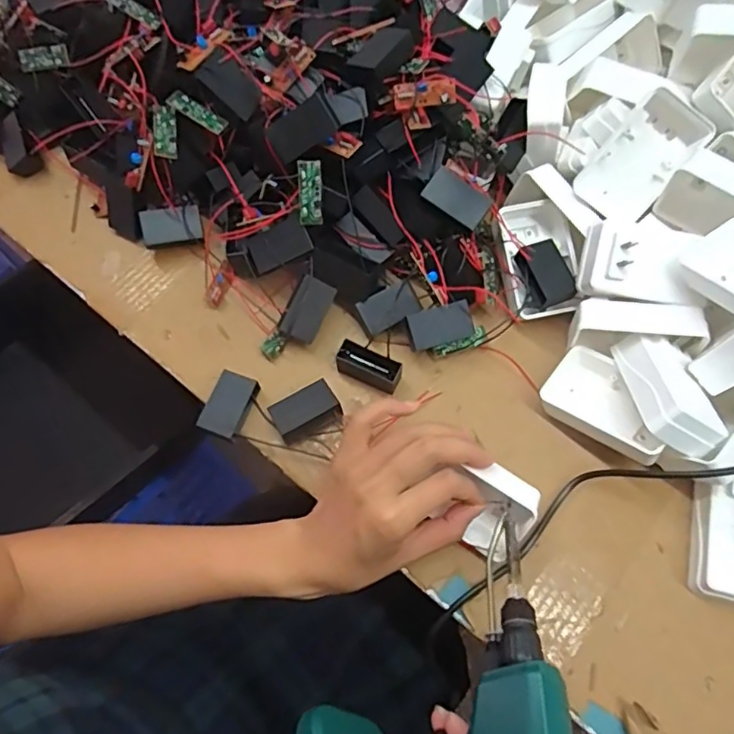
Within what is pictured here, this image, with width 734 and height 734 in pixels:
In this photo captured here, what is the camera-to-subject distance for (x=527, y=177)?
46.7cm

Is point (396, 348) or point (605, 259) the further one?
point (396, 348)

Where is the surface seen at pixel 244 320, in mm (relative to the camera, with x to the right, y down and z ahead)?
(-102, -39, 489)

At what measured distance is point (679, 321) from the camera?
41.5 centimetres

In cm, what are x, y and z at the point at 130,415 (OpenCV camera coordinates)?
(-34.8, 7.2, 86.3)

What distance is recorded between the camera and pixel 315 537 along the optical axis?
388 mm

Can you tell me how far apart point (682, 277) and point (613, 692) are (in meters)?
0.282

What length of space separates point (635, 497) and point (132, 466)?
550mm

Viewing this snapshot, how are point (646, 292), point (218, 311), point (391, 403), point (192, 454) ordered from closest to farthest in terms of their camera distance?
point (391, 403) < point (646, 292) < point (218, 311) < point (192, 454)

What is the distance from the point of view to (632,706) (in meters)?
0.368

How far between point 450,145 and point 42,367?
668 mm

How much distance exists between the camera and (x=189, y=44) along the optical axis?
1.457 feet

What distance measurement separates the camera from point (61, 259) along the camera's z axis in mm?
509

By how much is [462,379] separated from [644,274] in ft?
0.500

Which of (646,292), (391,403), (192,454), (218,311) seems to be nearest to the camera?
(391,403)

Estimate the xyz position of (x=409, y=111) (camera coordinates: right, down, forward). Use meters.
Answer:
(0.032, -0.191, 0.440)

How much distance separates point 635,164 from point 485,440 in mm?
244

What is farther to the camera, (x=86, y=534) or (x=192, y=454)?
(x=192, y=454)

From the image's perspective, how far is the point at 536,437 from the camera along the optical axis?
44.3 cm

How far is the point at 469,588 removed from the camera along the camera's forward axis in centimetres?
40.6

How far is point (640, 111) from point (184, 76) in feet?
1.123

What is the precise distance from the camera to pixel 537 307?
0.457 meters
